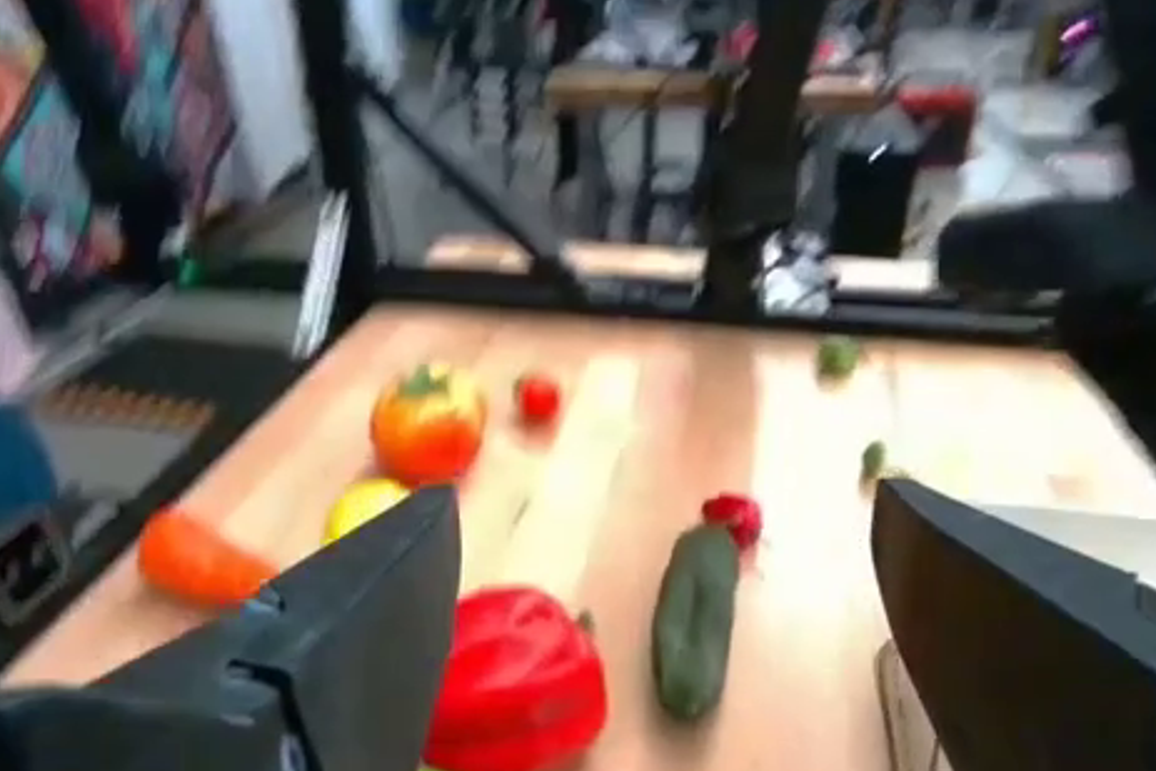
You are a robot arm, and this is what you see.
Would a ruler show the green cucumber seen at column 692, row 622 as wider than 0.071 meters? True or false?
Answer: False
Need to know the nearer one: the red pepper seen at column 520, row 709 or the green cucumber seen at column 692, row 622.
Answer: When the red pepper seen at column 520, row 709 and the green cucumber seen at column 692, row 622 are compared by distance to the camera, the closer is the red pepper.
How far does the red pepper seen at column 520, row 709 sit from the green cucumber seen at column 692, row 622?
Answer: As the crow flies, the green cucumber seen at column 692, row 622 to the red pepper seen at column 520, row 709 is 0.104 meters.
